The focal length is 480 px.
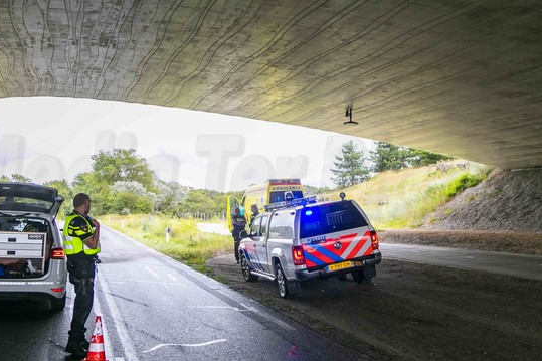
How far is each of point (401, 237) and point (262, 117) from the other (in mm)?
9796

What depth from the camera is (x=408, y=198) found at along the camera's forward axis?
37285mm

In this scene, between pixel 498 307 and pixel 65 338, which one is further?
pixel 498 307

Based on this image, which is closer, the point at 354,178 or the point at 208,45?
the point at 208,45

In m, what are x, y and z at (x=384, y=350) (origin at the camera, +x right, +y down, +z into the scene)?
(1.46, 2.18, 6.21)

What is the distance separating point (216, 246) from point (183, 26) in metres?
14.2

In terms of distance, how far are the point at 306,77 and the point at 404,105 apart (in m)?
4.75

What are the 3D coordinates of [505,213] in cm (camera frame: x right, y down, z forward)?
(1298, 184, 2688)

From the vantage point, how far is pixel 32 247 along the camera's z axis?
7957mm

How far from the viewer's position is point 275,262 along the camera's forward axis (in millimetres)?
10951

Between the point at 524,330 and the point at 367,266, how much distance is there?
3686 mm

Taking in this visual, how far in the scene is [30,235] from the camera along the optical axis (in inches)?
313

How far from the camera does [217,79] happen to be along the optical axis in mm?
14609

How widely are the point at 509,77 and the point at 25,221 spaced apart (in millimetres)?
12740

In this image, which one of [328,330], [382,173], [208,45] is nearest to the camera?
[328,330]

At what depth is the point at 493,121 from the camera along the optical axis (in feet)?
62.3

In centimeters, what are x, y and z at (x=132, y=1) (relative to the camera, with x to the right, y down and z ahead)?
(-267, -344, 923)

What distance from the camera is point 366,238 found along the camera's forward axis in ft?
33.4

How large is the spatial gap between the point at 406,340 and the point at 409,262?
8.16 meters

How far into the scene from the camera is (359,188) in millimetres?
58506

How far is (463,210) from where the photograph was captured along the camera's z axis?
29.8 metres

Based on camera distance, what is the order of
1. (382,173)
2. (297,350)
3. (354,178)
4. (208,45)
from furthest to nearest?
(354,178)
(382,173)
(208,45)
(297,350)

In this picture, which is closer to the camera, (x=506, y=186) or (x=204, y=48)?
(x=204, y=48)
